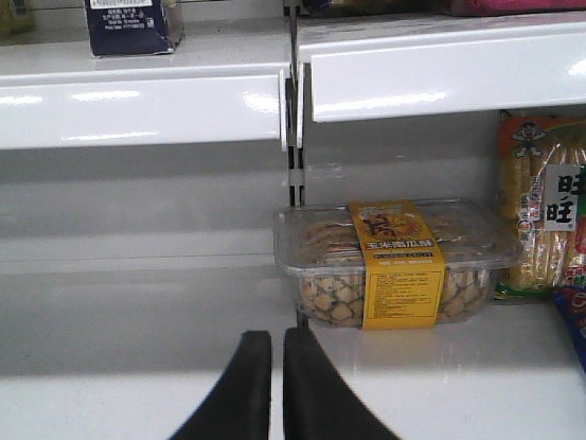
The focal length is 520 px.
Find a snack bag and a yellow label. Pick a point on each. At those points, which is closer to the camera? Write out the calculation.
Snack bag: at (555, 182), depth: about 55.3 cm
Yellow label: at (403, 253), depth: about 49.8 cm
Depths: 49.8 < 55.3
Closer: yellow label
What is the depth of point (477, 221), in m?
0.568
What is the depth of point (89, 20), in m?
0.278
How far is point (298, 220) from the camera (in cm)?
60.3
